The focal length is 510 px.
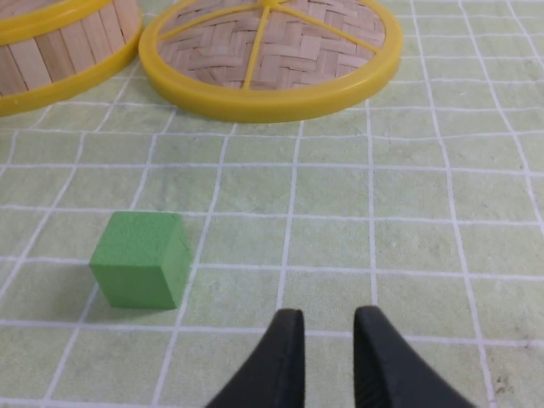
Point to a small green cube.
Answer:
(140, 259)

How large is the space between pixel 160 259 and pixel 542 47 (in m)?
0.37

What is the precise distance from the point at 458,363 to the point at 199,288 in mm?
132

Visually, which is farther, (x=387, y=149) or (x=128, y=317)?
(x=387, y=149)

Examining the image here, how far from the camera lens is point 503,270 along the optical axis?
262 mm

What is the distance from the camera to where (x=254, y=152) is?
1.108ft

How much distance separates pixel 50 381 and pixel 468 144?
0.28m

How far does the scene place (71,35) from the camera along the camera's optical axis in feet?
1.29

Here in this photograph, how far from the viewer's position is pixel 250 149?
34.0 centimetres

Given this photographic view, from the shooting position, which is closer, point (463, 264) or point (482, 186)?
point (463, 264)

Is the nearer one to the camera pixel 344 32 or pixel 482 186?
pixel 482 186

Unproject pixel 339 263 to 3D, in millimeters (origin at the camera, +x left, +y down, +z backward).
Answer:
(-36, 32, -274)

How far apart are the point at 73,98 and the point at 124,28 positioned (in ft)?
0.25

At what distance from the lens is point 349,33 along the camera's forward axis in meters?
0.42

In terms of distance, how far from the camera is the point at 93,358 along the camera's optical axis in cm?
24.4

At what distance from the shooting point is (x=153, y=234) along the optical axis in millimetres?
251

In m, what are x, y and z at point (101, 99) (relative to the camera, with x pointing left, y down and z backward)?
(0.131, -0.081, -0.409)

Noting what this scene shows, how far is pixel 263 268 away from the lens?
0.903 ft
